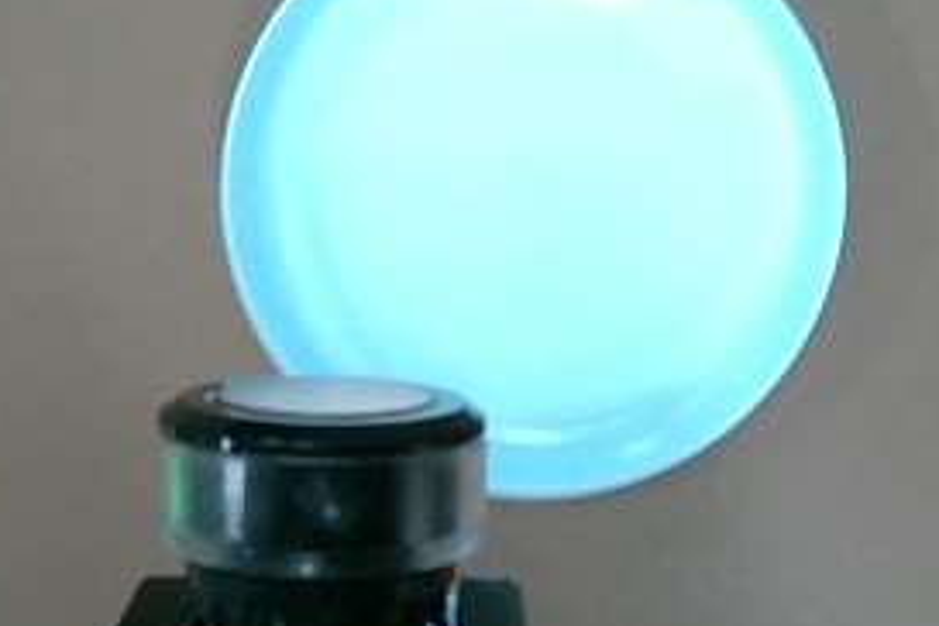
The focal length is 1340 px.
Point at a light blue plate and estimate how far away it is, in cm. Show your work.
Pixel: (538, 156)
Edges: (274, 21), (810, 332)
Size in pixels = √((810 - 274)² + (332 - 21)²) = 620 px
Actual size ≈ 18.5 cm
Distance from the camera = focal length · actual size / size in pixels = 1340 · 18.5 / 620 = 40.0 cm
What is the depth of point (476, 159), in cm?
41.1
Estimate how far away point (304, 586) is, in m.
0.14
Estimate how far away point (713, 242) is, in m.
0.41
